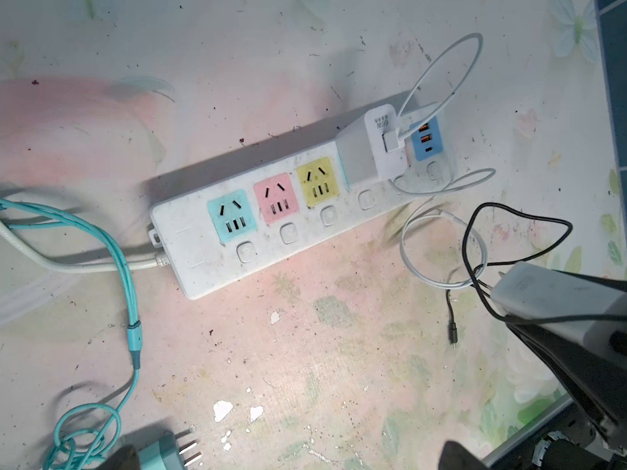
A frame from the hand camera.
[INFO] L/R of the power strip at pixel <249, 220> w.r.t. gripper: left
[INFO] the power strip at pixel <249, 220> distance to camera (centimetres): 25.7
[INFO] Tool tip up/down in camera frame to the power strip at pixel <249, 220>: up
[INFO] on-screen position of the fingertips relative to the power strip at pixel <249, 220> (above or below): below
